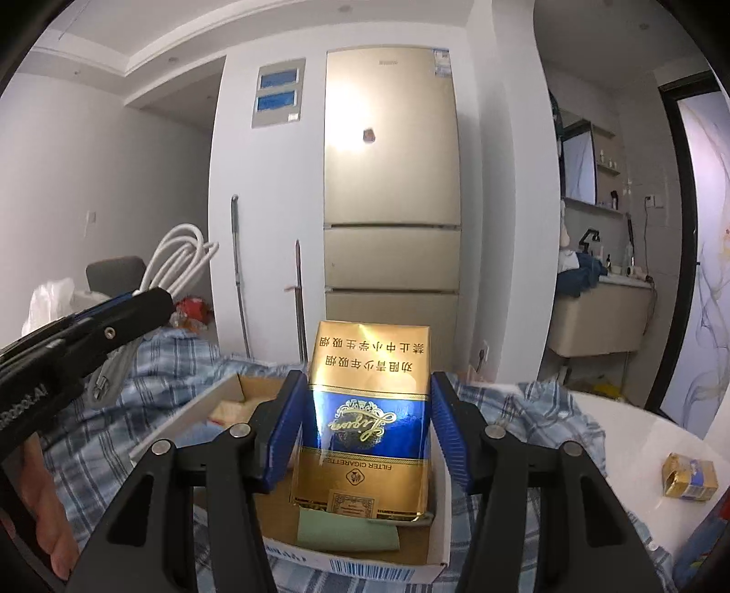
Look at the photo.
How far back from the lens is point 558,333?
I'd say 1.163 metres.
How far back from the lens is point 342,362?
I'd say 0.119 metres.
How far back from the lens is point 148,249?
I'd say 2.239 metres.
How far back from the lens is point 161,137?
I'd say 2.078 metres.
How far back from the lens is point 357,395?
I'd say 0.111 metres.
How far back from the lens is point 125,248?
I'd say 1.931 metres.
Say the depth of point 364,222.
Maybe 1.025 metres.
